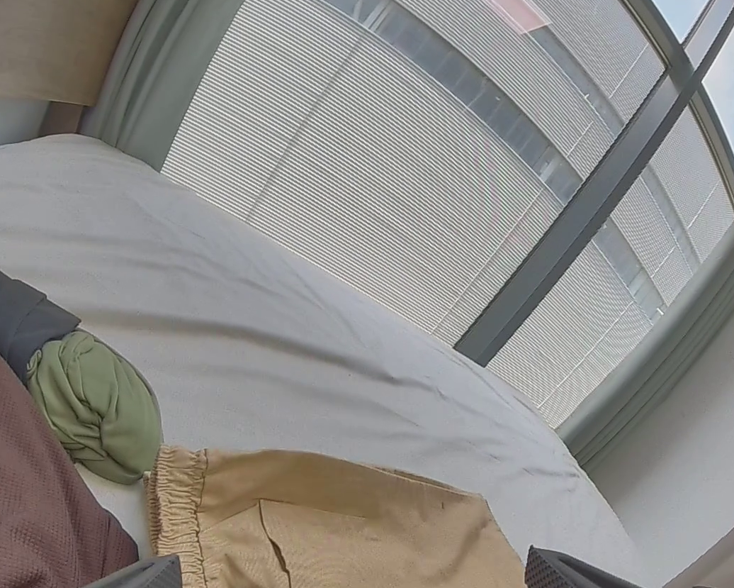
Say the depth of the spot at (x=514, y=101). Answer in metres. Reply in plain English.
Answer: Measured from the camera, the spot at (x=514, y=101) is 1.25 metres away.
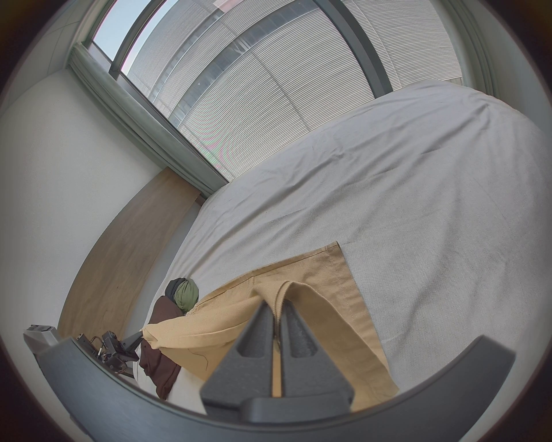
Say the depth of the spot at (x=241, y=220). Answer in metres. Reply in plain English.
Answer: Measured from the camera, the spot at (x=241, y=220) is 0.55 metres away.
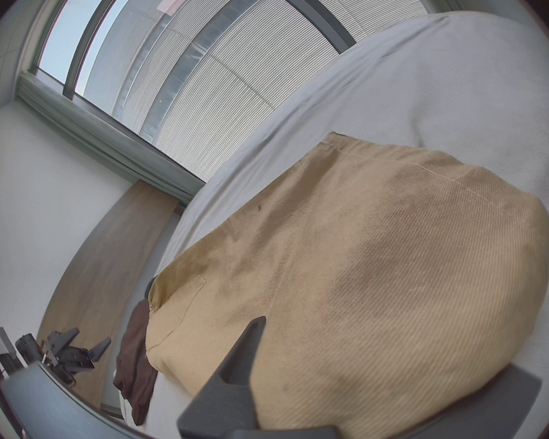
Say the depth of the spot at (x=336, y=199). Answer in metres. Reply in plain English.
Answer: Measured from the camera, the spot at (x=336, y=199) is 0.14 metres away.
